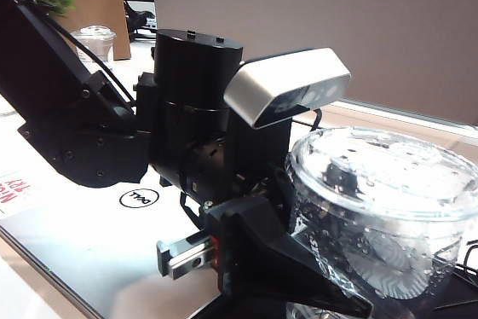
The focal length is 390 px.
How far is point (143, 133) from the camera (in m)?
0.280
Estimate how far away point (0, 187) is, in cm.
42.5
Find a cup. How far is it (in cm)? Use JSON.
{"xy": [388, 201], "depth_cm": 16.0}
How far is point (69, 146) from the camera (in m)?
0.276
